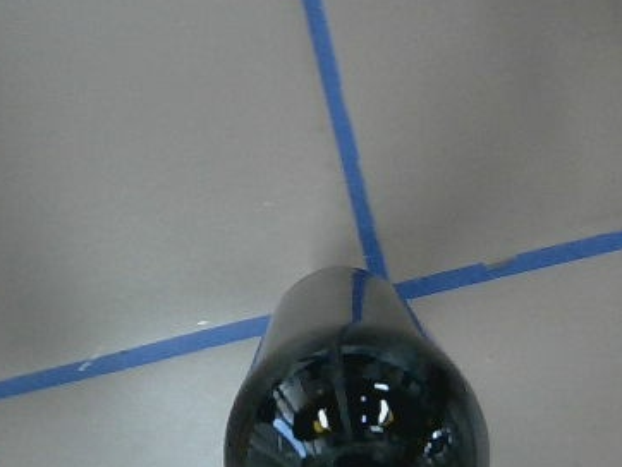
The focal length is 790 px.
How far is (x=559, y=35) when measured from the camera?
1.324 feet

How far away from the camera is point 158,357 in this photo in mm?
422

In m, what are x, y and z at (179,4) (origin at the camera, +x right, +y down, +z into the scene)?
(-0.068, -0.119, 0.419)

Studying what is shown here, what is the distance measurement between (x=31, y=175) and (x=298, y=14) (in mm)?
164

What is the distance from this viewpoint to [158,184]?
0.421 m

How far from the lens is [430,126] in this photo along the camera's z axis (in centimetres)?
40.9

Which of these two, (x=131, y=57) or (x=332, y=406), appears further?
(x=131, y=57)

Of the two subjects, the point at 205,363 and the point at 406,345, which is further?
the point at 205,363

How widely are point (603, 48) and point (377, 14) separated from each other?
0.377 feet

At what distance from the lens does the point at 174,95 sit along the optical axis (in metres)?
0.420

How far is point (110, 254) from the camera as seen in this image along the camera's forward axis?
42.4 centimetres

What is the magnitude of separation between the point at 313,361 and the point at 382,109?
234 millimetres

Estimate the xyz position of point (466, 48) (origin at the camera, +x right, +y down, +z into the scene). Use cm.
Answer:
(7.9, -9.3, 40.7)

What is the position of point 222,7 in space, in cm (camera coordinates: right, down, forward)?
(-4.6, -11.6, 41.7)

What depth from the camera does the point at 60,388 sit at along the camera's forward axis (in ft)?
1.399

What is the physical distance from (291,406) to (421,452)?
0.111ft

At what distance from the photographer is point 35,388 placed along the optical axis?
0.428 meters

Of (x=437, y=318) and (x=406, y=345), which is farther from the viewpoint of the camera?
(x=437, y=318)

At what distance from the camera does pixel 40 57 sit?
0.426m

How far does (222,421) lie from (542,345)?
6.78 inches

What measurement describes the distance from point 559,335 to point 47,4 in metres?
0.318
